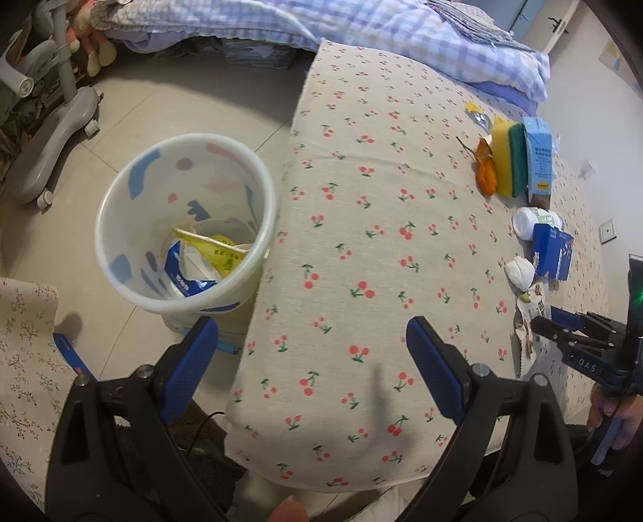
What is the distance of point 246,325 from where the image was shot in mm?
338

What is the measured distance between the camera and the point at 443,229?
0.203 meters

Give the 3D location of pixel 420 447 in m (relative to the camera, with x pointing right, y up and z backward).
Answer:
(0.085, -0.152, -0.134)

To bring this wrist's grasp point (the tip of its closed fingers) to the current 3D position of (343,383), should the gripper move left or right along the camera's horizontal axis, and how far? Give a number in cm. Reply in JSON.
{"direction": "right", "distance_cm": 2.2}

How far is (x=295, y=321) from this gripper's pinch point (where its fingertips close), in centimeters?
4.3

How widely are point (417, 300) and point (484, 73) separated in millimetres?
452

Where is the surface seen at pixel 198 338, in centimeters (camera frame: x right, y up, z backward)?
(-4.5, -3.4, -8.8)

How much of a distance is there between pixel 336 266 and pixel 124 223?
232 mm

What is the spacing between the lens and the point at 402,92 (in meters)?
0.276

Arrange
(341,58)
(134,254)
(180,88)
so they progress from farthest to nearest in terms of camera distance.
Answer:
(180,88) → (341,58) → (134,254)

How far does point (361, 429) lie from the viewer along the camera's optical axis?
0.461ft

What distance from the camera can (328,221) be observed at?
0.199 metres

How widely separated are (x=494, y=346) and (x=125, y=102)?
1.239 m

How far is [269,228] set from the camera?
199mm

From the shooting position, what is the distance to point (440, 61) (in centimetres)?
30.9

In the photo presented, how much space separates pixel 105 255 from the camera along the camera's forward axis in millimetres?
167

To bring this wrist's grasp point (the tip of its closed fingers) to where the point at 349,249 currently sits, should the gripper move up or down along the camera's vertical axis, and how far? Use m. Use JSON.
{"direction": "up", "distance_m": 0.038}

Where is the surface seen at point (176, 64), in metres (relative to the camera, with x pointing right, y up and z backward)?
(-0.609, 0.846, -0.739)

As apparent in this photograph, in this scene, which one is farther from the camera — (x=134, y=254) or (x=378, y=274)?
(x=134, y=254)

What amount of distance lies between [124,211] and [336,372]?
0.263 meters

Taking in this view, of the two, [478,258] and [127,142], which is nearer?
[478,258]

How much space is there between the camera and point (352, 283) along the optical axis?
180mm

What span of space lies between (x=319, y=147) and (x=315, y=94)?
9.9 centimetres

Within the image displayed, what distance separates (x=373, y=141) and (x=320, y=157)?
62 mm

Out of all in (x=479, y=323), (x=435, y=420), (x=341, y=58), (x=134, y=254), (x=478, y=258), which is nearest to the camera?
(x=435, y=420)

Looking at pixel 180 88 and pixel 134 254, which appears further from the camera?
pixel 180 88

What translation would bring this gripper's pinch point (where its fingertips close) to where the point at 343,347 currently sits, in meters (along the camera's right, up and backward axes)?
(0.022, -0.031, -0.033)
